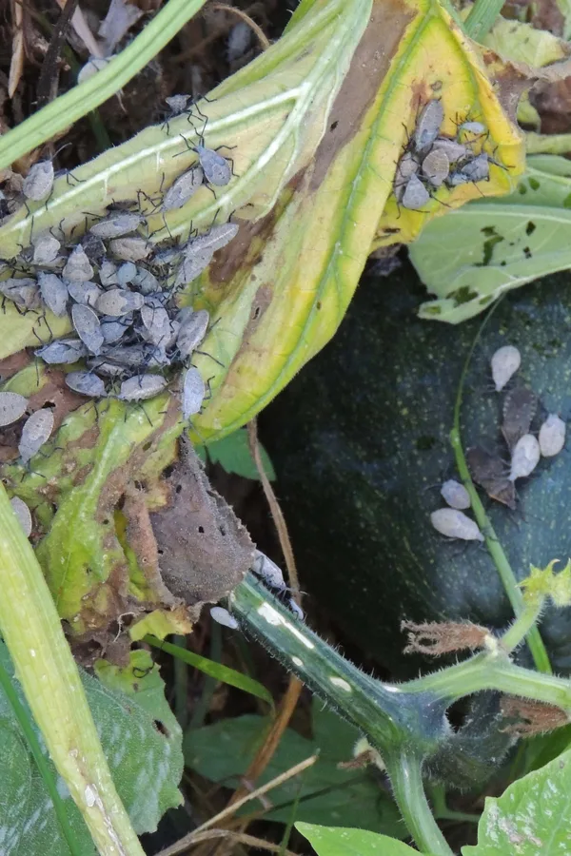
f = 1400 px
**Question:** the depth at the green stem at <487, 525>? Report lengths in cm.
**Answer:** 28.9

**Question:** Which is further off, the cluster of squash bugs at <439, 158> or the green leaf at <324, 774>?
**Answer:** green leaf

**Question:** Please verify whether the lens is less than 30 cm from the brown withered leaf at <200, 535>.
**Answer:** yes

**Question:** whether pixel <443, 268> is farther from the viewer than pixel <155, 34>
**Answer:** yes

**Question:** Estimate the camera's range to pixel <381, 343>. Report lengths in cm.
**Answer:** 30.1

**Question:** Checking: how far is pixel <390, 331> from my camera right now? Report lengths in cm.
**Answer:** 30.0

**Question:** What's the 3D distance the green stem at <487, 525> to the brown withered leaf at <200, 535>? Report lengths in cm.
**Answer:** 7.0

